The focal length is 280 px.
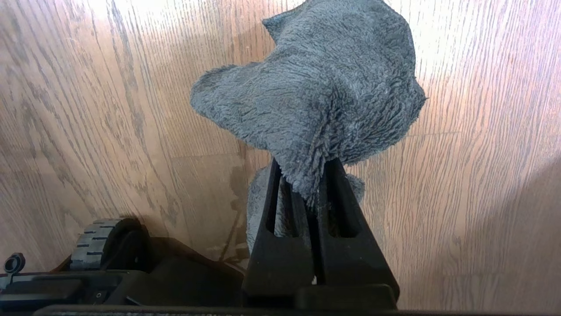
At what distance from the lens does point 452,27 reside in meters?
0.423

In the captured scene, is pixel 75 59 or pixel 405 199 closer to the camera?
pixel 75 59

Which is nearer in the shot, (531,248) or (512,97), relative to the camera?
(512,97)

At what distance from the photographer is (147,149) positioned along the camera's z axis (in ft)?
1.652

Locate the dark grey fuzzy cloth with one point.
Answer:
(315, 88)

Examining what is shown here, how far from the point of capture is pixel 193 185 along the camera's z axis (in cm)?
52.9

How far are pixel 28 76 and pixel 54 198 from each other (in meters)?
0.231

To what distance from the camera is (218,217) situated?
55.3cm

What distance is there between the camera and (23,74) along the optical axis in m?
0.462

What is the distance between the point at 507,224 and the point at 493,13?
1.293ft

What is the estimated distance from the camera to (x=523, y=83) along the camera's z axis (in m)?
0.457

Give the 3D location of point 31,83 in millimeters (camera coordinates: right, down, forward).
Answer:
(-419, -129, 467)

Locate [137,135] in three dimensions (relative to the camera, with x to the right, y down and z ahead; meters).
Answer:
(-0.255, -0.044, 0.495)

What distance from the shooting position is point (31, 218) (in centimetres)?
56.9

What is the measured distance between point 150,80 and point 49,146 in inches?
9.39

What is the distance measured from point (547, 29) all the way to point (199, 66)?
539mm

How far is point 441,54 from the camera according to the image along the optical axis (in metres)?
0.437
